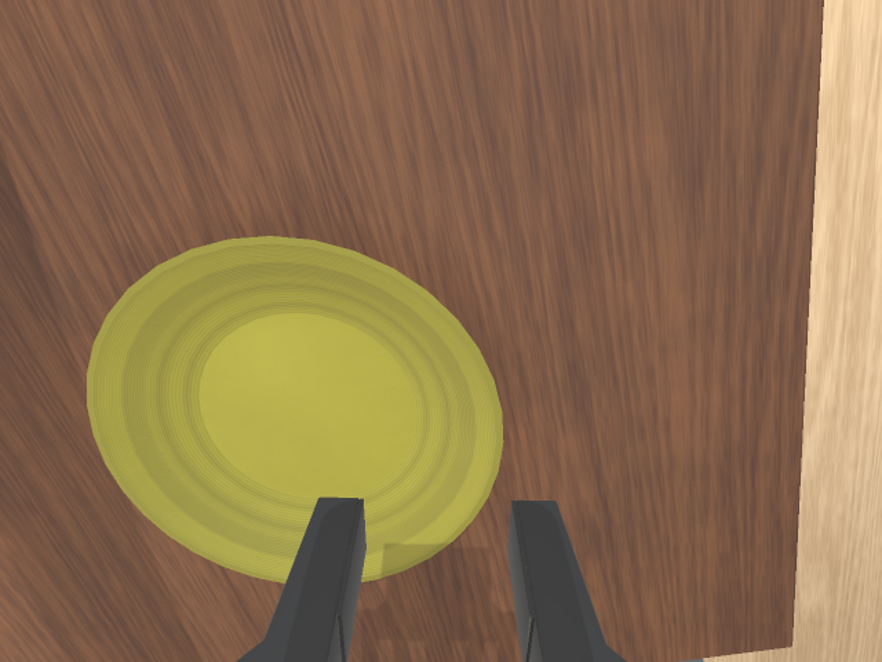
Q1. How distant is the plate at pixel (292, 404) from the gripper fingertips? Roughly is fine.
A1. 6 inches

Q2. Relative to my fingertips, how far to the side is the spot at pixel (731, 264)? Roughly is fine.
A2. 5 inches to the right

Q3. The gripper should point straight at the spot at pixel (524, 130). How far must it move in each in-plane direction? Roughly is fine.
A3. 1 inch to the right and 3 inches up

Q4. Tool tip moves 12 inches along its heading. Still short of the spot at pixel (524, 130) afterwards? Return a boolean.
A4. false

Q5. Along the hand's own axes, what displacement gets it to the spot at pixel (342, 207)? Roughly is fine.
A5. 2 inches to the left, 2 inches up and 5 inches forward

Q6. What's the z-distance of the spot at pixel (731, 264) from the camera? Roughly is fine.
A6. 9 inches

